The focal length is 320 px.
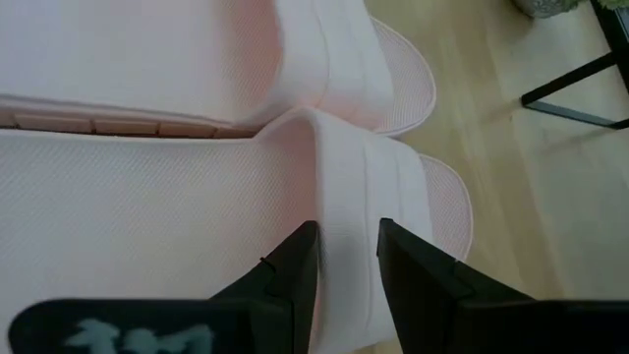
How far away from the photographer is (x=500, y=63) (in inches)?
13.01

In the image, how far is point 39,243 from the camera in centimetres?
9.7

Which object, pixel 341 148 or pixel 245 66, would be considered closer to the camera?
pixel 341 148

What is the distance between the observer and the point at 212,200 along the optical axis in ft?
0.416

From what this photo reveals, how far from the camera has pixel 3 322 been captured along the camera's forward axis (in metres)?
0.090

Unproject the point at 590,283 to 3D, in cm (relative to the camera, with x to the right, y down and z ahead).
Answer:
(25.8, 9.8, 29.4)

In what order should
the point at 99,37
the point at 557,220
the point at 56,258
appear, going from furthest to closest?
the point at 557,220 > the point at 99,37 > the point at 56,258

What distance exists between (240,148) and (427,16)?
24.9 centimetres

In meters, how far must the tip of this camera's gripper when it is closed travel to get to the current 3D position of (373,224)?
0.018

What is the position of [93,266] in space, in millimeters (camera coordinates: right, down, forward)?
(-72, 29, 102)

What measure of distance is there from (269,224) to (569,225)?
12.50 inches

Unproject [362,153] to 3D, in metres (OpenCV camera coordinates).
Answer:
(0.019, -0.010, 0.127)

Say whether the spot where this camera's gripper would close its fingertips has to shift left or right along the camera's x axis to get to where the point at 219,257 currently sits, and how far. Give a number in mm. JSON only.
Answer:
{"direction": "left", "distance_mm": 48}

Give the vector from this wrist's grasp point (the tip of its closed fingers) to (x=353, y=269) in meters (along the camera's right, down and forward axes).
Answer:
(0.003, 0.014, 0.004)

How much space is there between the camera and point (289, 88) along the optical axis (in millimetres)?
131

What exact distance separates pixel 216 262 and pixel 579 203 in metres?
0.373

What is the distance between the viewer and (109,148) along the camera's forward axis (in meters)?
0.111

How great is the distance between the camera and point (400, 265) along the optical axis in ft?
0.269

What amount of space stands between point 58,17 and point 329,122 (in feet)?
0.368

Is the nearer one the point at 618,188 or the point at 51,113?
the point at 51,113

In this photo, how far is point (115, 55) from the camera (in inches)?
4.99

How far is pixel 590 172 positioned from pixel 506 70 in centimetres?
15.4

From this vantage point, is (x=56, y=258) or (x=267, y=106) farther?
(x=267, y=106)

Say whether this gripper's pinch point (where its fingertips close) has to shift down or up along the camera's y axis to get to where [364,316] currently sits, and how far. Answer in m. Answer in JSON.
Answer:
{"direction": "down", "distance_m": 0.031}

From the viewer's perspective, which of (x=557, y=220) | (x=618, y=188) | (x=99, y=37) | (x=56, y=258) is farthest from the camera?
(x=618, y=188)

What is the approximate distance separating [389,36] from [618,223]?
355mm

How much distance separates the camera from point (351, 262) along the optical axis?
0.113m
